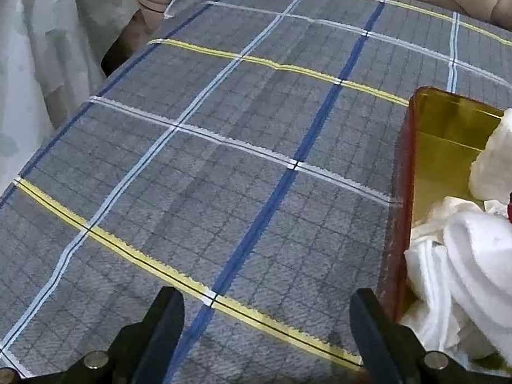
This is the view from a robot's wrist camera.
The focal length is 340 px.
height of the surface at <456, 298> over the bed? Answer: 5.9 centimetres
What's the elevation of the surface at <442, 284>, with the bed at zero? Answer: 6.0 centimetres
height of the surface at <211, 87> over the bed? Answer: 0.0 centimetres
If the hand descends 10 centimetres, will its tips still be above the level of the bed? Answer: nope
